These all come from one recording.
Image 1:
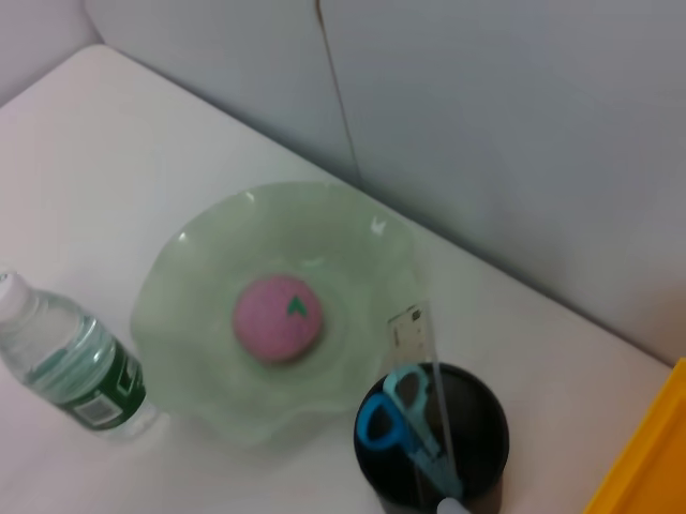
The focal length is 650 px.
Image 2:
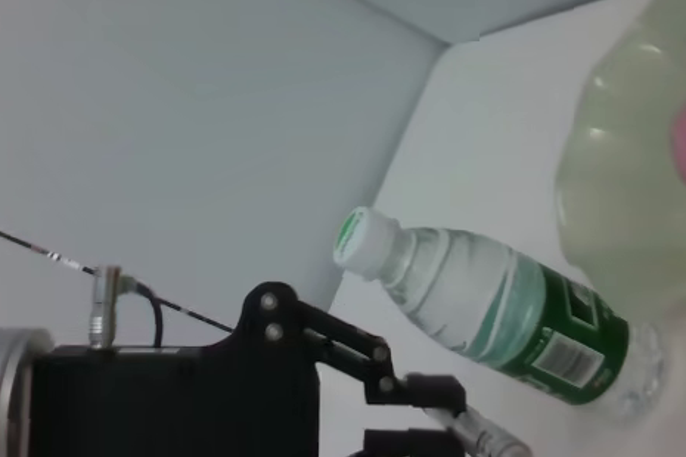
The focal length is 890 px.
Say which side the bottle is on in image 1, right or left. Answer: left
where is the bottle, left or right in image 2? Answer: right
